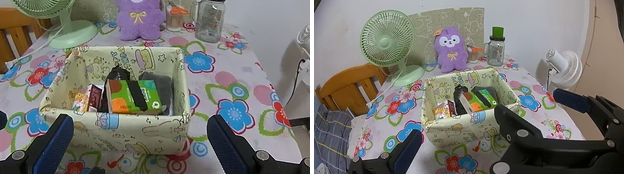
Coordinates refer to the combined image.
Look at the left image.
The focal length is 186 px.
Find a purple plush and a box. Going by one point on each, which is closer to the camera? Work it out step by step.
Purple plush: pixel (140, 4), depth ≈ 49.9 cm
Box: pixel (141, 131), depth ≈ 21.3 cm
Compare the depths: 21.3 < 49.9
Closer: box
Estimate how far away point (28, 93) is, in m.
0.38
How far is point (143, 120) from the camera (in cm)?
20.3
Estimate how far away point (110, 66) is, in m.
0.34
